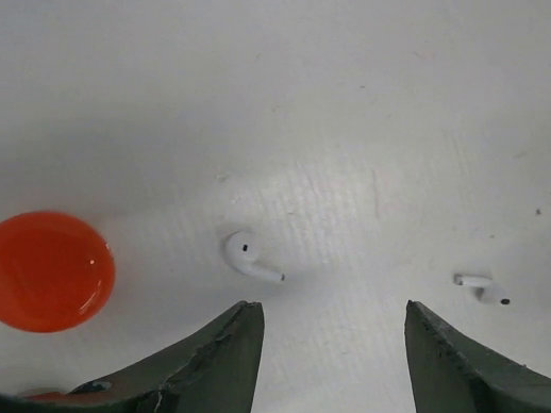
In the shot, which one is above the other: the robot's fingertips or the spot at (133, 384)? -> the robot's fingertips
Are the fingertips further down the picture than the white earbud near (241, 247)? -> yes
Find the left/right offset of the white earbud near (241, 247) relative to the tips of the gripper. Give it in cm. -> left 4.2 centimeters
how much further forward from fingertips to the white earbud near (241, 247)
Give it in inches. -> 1.8 inches
